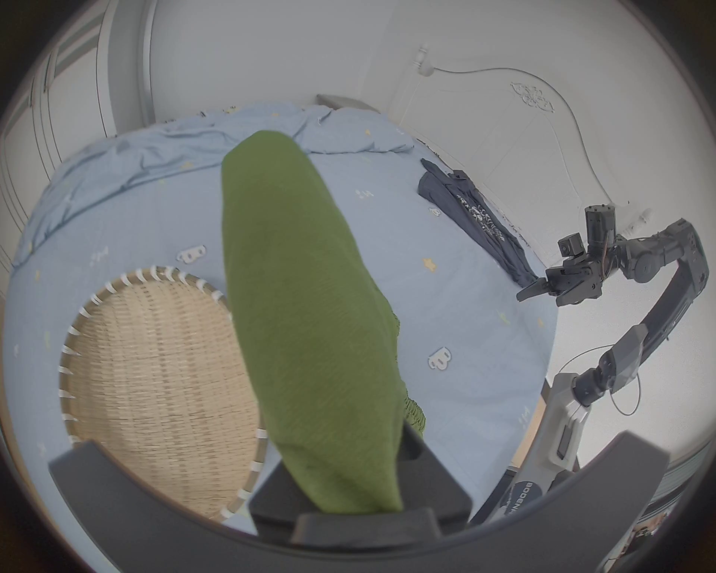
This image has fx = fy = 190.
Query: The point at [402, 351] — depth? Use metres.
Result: 0.286 metres
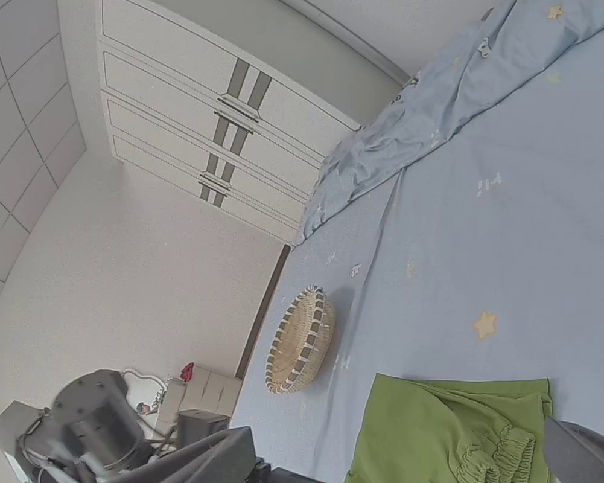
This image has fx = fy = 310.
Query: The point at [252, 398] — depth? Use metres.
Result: 1.094 metres
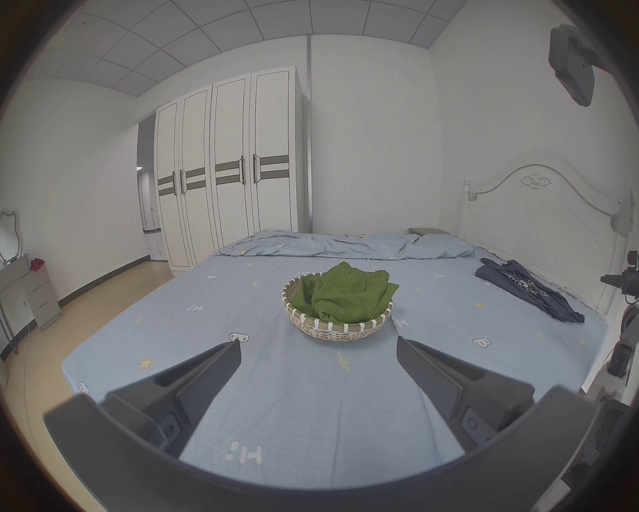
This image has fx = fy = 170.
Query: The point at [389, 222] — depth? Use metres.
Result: 1.888 metres
